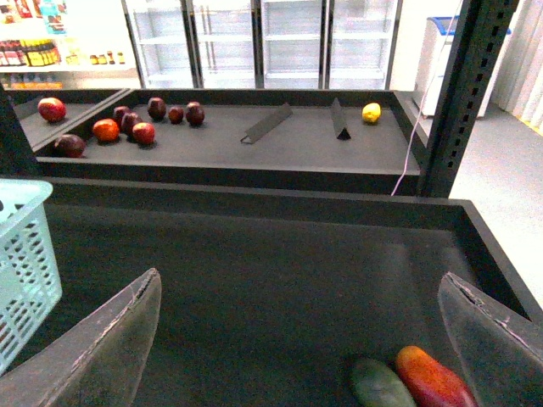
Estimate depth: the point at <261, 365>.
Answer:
It's 0.50 metres away.
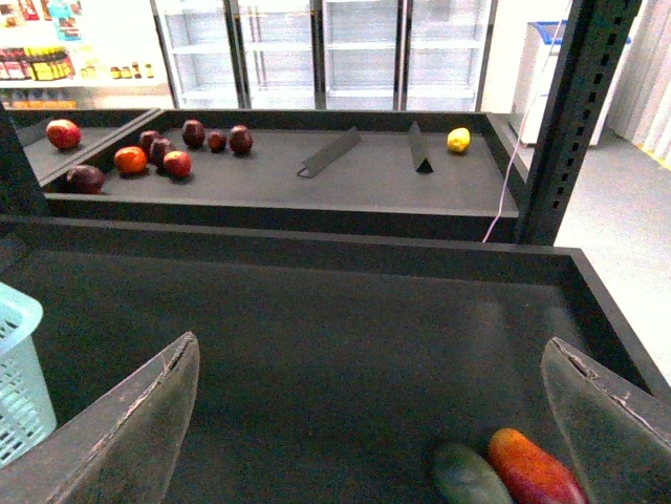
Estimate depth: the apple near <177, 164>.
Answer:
It's 1.18 metres away.
